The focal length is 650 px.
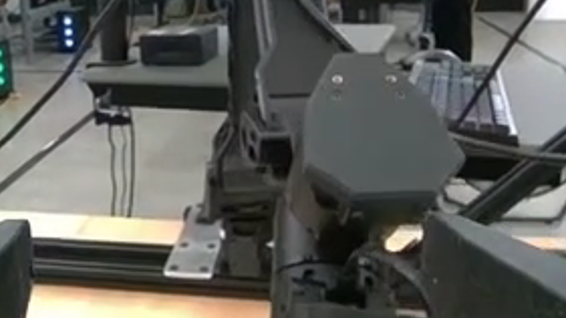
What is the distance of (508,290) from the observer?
0.302 feet

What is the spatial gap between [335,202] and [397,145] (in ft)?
0.110

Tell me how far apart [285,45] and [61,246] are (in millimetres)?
453

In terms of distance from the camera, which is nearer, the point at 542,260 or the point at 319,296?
the point at 542,260

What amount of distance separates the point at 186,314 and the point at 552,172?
1.158 feet

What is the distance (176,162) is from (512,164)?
8.335 ft

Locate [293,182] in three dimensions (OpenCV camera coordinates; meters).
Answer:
(0.003, 0.010, 0.292)

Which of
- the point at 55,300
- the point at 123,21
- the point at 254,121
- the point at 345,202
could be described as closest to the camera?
the point at 345,202

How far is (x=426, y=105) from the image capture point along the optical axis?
28.5cm

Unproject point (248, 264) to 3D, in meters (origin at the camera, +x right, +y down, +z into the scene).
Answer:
(-0.037, 0.106, 0.671)

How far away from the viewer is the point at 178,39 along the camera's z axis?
42.17 inches

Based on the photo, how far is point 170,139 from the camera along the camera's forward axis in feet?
11.842

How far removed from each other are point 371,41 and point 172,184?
6.155 feet

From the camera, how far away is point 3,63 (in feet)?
15.172

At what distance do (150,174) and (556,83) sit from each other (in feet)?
7.347

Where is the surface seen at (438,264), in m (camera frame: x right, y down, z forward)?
(0.023, 0.016, 0.109)

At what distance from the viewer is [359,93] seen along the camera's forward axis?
284mm

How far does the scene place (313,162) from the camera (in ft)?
0.863

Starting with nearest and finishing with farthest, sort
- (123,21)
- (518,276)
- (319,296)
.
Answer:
1. (518,276)
2. (319,296)
3. (123,21)

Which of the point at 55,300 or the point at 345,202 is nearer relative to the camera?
the point at 345,202

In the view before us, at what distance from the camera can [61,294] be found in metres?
0.650

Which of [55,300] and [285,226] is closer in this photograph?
[285,226]

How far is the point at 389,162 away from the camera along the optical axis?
0.875 feet
